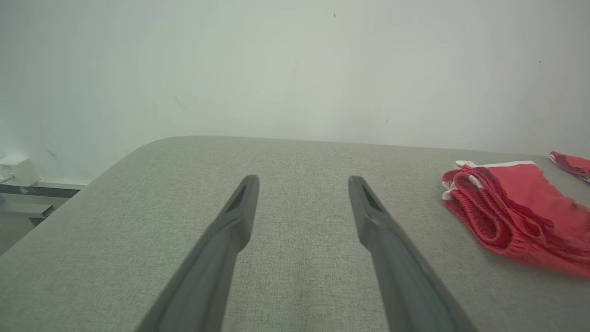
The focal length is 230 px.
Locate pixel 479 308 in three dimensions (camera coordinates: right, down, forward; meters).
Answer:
(0.162, 0.118, 0.187)

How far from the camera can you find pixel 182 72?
22.65 inches

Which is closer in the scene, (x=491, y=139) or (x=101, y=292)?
(x=101, y=292)

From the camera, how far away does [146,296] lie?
7.36 inches

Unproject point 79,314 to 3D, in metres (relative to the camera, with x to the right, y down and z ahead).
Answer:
(-0.178, 0.115, 0.171)

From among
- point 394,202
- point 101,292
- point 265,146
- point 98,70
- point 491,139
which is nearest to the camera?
point 101,292

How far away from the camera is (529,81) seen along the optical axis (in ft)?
1.90

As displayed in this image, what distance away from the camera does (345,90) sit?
1.961 feet

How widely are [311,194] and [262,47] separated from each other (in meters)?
0.43

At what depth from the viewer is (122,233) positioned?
0.24 meters

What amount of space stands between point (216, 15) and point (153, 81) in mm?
242

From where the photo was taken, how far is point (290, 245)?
232mm

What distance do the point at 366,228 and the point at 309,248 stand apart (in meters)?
0.15

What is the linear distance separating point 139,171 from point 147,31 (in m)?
0.41

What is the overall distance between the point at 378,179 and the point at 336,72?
0.36m

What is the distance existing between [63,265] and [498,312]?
1.352 feet

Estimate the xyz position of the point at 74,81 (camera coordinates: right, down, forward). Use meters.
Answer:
(-0.613, -0.259, 0.585)

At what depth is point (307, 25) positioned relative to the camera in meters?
0.52

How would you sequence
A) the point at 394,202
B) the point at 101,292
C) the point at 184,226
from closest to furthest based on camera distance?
the point at 101,292, the point at 184,226, the point at 394,202

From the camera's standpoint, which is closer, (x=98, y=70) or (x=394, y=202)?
(x=394, y=202)

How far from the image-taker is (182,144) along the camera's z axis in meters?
0.44

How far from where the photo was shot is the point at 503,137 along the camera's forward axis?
25.97 inches

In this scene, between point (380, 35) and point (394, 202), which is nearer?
point (394, 202)
